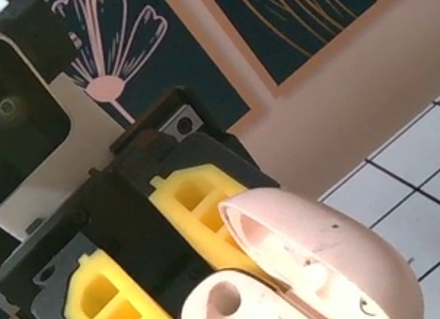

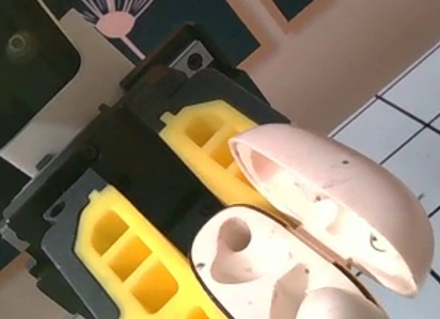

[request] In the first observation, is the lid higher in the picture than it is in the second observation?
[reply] No.
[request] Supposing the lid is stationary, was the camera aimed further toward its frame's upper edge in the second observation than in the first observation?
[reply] No.
